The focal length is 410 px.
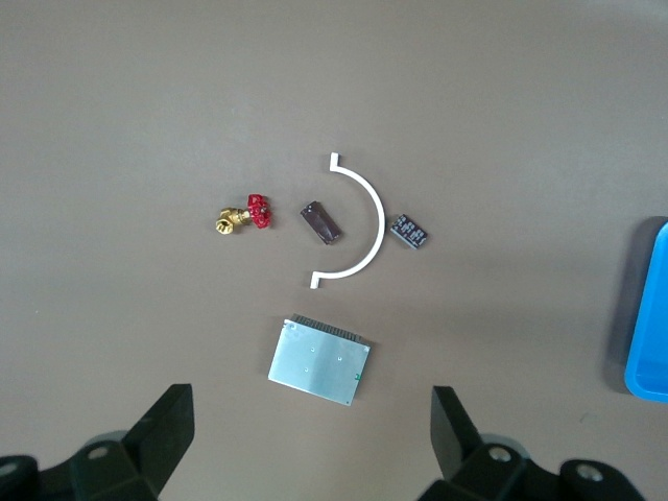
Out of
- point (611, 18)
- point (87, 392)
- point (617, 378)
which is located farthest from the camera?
point (87, 392)

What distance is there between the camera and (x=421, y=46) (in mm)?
560

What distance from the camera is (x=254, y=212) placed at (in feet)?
1.853

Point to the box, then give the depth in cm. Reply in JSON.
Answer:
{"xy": [318, 361], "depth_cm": 59.2}

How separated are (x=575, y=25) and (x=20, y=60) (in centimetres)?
80.3

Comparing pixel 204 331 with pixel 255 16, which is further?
pixel 204 331

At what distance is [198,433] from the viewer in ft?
2.180

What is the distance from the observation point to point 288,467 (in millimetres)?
660

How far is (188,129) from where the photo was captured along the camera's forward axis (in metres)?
0.601

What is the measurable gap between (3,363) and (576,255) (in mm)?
931

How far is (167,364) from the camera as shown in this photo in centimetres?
65.3

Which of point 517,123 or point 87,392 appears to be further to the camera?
point 87,392

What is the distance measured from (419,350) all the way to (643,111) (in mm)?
456

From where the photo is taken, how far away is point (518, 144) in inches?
22.33

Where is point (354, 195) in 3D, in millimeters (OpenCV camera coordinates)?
(25, -87, 595)

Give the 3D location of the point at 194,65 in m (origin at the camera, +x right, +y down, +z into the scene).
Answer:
(-0.209, -0.278, 0.588)

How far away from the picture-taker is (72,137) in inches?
24.28

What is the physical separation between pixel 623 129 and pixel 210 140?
58.6 centimetres
